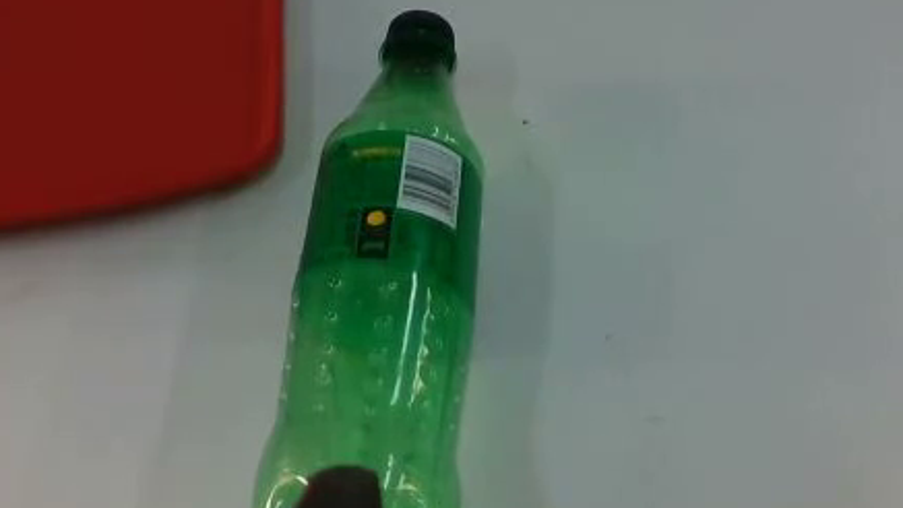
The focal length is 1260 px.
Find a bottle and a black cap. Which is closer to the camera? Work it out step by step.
Bottle: pixel (387, 273), depth ≈ 41.0 cm
Black cap: pixel (420, 36), depth ≈ 50.8 cm
Compare the depths: 41.0 < 50.8
Closer: bottle
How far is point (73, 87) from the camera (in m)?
0.55
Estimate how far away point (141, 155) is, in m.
0.52
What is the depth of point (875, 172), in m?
0.51
